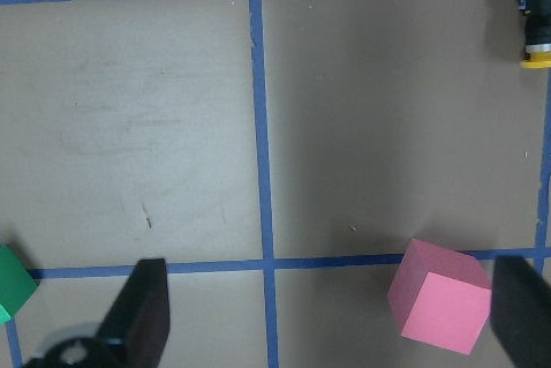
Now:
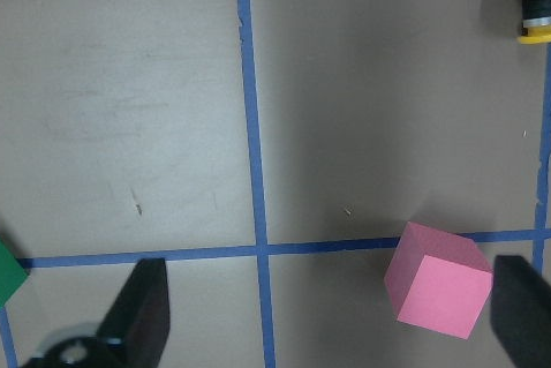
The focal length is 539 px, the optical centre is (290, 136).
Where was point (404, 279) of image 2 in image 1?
[407, 295]
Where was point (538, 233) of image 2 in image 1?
[538, 252]
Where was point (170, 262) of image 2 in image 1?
[178, 275]
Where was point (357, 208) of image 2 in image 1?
[363, 224]
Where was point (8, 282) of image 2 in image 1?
[19, 292]
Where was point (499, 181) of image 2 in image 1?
[501, 200]
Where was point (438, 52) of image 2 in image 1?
[443, 74]
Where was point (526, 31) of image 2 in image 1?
[528, 56]
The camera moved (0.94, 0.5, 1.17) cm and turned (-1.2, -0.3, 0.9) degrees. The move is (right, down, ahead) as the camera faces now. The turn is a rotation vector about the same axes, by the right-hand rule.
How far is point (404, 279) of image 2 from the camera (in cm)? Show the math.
Match in image 1: (407, 295)
Lens distortion: small
Without the rotation = (407, 295) rotated by (1.2, 0.3, -0.9) degrees = (412, 281)
Disparity in x = 412 - 404 = 8 px, too small to triangulate
Depth by eye: about 42.2 cm
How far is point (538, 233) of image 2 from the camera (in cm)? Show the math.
Match in image 1: (538, 252)
Lens distortion: small
Without the rotation = (538, 252) rotated by (1.2, 0.3, -0.9) degrees = (542, 237)
Disparity in x = 542 - 538 = 4 px, too small to triangulate
Depth by eye: about 45.6 cm
